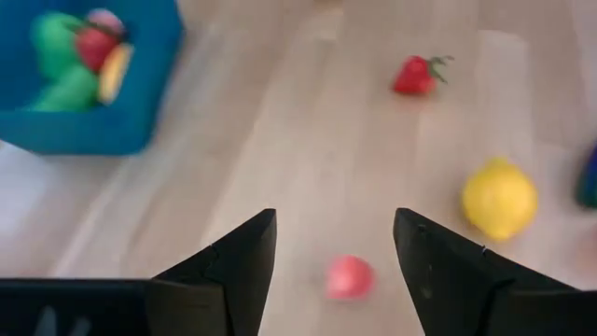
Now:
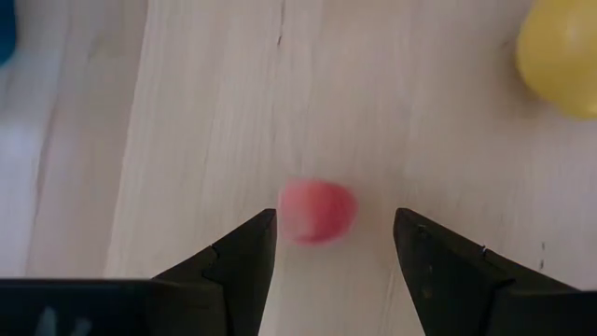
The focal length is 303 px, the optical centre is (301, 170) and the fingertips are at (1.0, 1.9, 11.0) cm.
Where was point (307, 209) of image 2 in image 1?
[343, 272]
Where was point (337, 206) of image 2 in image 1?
[362, 275]
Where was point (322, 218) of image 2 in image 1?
[353, 279]
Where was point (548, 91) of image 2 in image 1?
[478, 219]
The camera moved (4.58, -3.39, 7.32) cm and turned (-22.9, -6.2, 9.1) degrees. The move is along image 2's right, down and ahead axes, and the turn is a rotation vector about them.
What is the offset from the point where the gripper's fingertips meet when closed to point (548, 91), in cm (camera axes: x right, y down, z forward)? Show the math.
In image 1: (478, 219)
Lens distortion: small, but the parallax is too slight for a reliable depth
Depth by eye ≈ 11.1 cm
Right of the camera ≈ 9.2 cm
Down from the camera ≈ -3.0 cm
From the fingertips = (right, down, depth) − fingertips = (9.2, -3.0, 11.1) − (1.0, 1.9, 11.0) = (8.2, -4.9, 0.1) cm
Between the fingers? no
